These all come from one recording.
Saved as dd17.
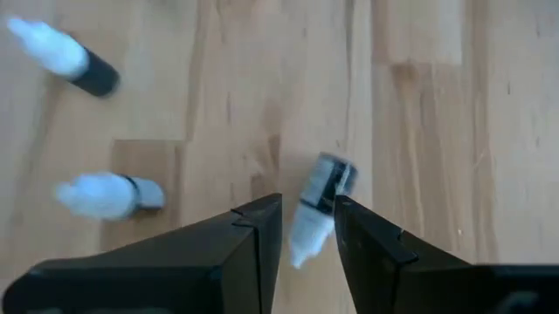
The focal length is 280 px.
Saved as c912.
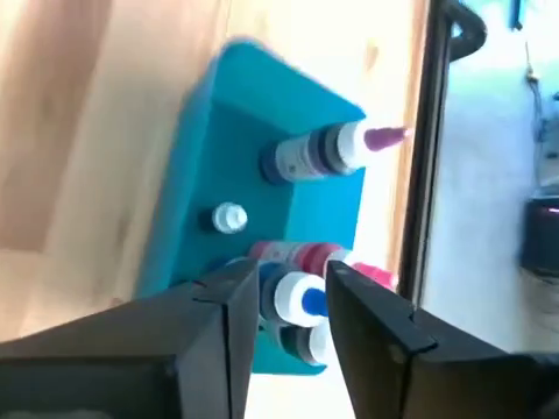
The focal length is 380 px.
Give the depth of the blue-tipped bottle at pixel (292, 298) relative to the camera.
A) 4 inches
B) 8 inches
B)
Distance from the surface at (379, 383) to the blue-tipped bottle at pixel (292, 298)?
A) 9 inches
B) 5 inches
B)
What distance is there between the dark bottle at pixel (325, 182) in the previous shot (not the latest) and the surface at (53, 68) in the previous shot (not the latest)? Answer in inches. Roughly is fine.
5 inches
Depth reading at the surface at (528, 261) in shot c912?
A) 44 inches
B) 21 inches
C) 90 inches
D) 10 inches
C)
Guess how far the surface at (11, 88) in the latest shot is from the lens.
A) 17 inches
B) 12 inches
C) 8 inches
C)
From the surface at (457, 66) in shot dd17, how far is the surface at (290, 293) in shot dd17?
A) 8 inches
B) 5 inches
B)
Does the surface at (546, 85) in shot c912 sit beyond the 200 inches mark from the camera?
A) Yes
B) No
B)
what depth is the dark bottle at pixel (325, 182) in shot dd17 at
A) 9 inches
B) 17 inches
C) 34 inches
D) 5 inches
D)
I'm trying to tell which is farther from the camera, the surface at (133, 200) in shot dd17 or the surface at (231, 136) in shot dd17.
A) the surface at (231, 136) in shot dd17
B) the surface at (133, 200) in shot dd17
A)
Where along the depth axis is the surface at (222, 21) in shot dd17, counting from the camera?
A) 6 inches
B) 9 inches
A)
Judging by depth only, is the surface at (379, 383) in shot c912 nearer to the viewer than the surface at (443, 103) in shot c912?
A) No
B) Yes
B)
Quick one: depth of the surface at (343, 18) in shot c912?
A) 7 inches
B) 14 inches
B)
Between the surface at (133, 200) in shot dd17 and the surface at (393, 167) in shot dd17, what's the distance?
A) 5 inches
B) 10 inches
A)
